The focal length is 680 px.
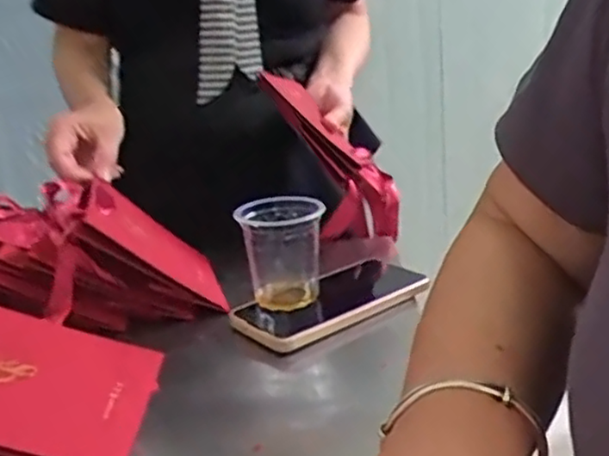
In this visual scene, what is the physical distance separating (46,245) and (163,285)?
9.5 cm

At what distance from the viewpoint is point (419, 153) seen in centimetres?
190.1

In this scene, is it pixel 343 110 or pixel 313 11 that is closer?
pixel 343 110

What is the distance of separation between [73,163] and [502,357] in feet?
1.670

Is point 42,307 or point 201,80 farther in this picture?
point 201,80

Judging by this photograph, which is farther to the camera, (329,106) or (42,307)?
(329,106)

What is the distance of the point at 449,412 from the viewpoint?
23.3 cm

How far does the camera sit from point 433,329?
11.47 inches

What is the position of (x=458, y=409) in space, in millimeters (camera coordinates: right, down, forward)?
(53, 63, 232)

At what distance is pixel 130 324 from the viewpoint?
57.0cm

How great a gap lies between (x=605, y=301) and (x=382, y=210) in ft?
1.672

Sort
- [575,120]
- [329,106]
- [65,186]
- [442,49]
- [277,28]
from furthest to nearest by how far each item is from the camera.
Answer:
1. [442,49]
2. [277,28]
3. [329,106]
4. [65,186]
5. [575,120]

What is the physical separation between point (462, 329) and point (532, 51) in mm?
2177

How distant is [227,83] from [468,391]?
67.9cm

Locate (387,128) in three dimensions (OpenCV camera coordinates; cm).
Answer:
(21.7, -26.1, 178.1)

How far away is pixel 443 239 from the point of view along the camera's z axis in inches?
79.46

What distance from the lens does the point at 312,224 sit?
53.4 cm

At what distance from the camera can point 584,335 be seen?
22.8cm

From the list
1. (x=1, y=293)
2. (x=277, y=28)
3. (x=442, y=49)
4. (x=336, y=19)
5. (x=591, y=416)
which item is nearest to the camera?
(x=591, y=416)

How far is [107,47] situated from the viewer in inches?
39.19

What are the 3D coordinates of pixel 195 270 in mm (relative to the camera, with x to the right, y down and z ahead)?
(-103, 40, 654)

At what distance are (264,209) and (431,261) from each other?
150.0 centimetres

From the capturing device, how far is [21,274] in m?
0.553
